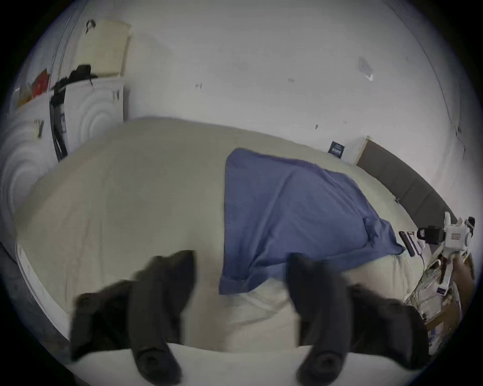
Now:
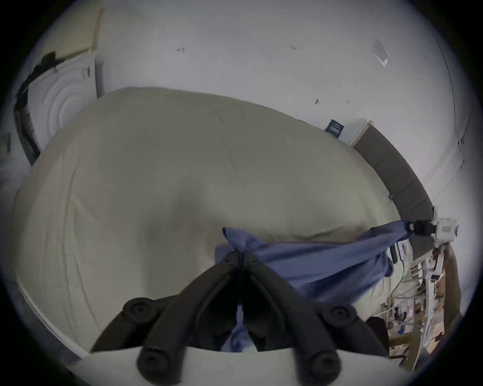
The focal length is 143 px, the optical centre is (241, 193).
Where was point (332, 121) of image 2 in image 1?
[333, 142]
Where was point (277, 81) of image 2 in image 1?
[280, 112]
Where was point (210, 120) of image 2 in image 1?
[226, 143]
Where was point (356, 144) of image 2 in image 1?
[358, 161]
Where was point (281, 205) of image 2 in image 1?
[292, 198]
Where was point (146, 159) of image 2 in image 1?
[177, 162]
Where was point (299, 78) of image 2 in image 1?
[299, 106]
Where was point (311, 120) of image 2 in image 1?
[314, 144]
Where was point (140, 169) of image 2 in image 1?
[173, 168]
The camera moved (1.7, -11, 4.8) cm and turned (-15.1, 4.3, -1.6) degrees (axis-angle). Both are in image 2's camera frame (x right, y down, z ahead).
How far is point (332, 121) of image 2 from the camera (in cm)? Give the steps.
Same point in image 1: (333, 142)
Lens distortion: too large to triangulate
Depth by eye ≈ 94.4 cm
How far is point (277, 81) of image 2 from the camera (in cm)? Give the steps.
Same point in image 1: (280, 112)
Lens distortion: too large to triangulate
Depth by eye ≈ 72.2 cm
